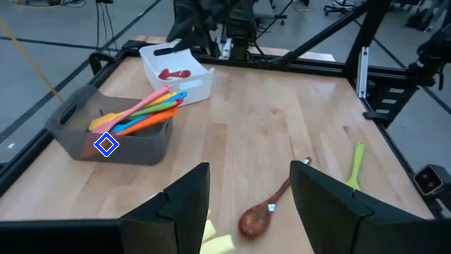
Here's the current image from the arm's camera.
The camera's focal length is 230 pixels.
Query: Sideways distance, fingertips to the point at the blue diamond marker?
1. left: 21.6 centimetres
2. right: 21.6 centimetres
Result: 1
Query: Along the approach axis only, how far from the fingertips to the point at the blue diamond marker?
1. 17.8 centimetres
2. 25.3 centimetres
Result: 2
